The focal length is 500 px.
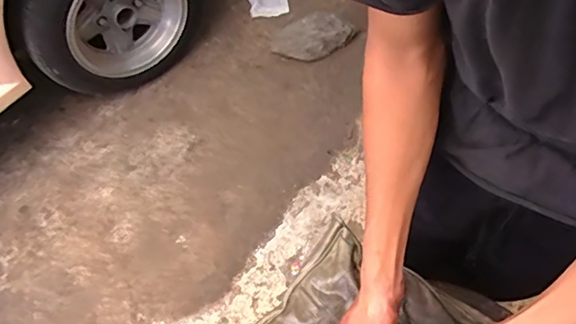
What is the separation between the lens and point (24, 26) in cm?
125.2

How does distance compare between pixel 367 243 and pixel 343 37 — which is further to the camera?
pixel 343 37

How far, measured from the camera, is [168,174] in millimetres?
1499

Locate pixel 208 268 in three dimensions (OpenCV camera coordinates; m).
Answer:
(-0.200, 0.279, 1.329)

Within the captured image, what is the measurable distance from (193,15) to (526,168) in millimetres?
1348

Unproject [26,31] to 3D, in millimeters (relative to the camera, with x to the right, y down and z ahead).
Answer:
(-613, -310, 1271)

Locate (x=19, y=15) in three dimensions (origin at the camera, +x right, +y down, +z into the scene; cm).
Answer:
(-60.9, -33.7, 123.0)

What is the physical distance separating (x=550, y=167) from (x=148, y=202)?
3.974 ft

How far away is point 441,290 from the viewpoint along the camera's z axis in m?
0.76

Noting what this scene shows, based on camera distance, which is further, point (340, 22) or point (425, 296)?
point (340, 22)

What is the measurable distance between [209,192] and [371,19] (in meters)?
1.09

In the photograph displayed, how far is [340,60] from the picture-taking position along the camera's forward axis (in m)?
1.54

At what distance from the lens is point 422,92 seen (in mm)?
425

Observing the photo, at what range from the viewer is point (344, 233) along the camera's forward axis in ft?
2.51

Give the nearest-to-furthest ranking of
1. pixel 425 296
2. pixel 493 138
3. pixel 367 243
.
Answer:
1. pixel 493 138
2. pixel 367 243
3. pixel 425 296

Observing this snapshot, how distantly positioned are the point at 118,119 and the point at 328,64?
2.155 feet

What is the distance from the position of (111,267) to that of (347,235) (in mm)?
847

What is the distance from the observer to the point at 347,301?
718 mm

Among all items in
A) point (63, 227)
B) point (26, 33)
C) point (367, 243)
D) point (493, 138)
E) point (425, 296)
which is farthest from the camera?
point (63, 227)

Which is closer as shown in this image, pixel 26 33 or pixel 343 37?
pixel 26 33

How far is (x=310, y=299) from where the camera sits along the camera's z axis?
2.360 ft

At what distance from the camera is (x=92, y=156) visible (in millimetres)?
1537

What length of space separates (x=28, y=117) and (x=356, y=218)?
37.52 inches
